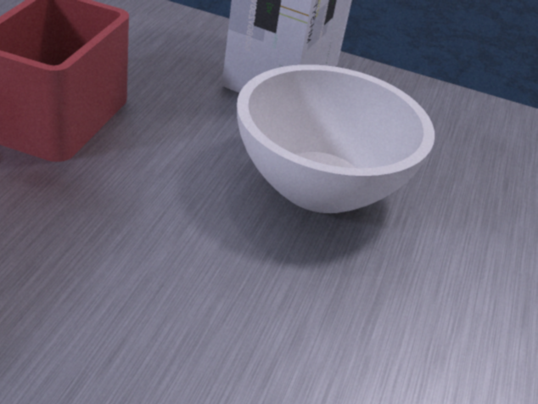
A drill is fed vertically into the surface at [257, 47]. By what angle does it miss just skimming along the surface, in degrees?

0

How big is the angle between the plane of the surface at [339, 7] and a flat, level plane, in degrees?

90

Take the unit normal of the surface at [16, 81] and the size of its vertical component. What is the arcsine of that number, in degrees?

0

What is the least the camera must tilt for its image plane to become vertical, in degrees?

39

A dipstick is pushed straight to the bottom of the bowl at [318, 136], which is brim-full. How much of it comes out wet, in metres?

0.035

